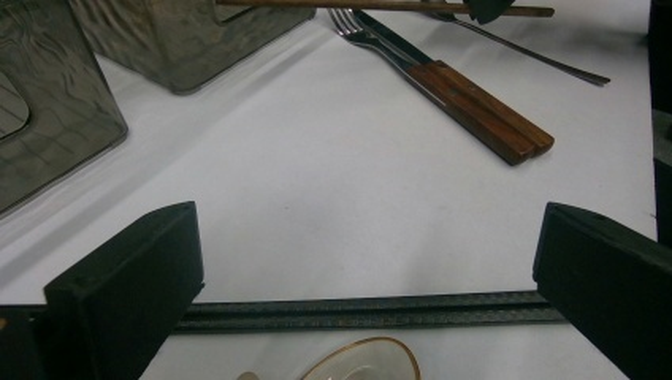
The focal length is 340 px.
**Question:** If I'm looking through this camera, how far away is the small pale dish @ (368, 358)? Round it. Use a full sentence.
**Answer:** The distance from the camera to the small pale dish @ (368, 358) is 5 inches.

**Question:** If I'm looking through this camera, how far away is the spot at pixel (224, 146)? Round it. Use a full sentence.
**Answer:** The distance from the camera to the spot at pixel (224, 146) is 7 inches.

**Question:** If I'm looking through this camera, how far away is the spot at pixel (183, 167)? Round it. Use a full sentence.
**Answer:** The distance from the camera to the spot at pixel (183, 167) is 7 inches.

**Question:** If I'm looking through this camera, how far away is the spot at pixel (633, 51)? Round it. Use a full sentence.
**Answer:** The distance from the camera to the spot at pixel (633, 51) is 12 inches.

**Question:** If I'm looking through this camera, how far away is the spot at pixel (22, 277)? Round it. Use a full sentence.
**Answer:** The distance from the camera to the spot at pixel (22, 277) is 5 inches.

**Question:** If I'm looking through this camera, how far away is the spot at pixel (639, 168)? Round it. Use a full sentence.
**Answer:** The distance from the camera to the spot at pixel (639, 168) is 8 inches.

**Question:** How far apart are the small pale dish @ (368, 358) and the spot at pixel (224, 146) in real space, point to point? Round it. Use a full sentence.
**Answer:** Between the small pale dish @ (368, 358) and the spot at pixel (224, 146), the distance is 5 inches.

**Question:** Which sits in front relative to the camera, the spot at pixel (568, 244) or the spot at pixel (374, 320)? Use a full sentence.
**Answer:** Checking the spot at pixel (568, 244) against the spot at pixel (374, 320), the one with less depth is the spot at pixel (568, 244).

